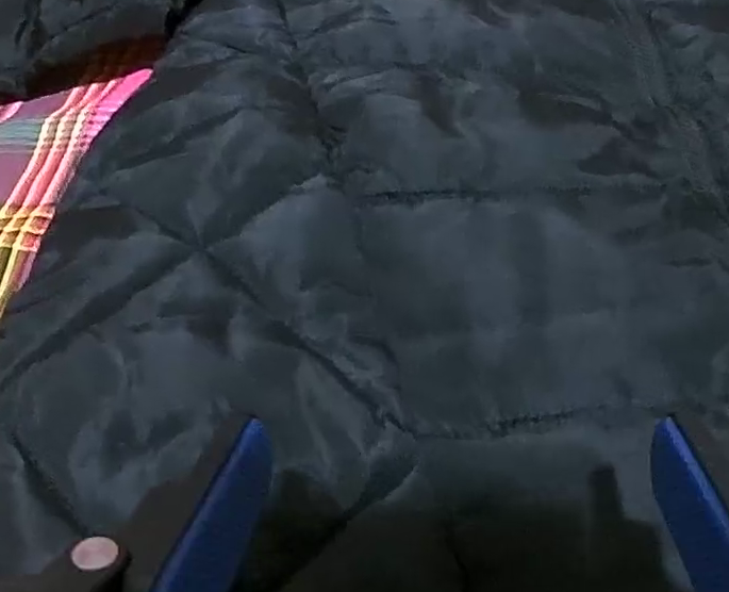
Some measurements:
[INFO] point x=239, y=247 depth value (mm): 211
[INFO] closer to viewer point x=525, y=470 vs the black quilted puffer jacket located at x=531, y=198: point x=525, y=470
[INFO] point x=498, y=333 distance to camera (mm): 190
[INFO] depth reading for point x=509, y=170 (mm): 224
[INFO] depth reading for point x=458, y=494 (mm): 167
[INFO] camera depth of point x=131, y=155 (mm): 237
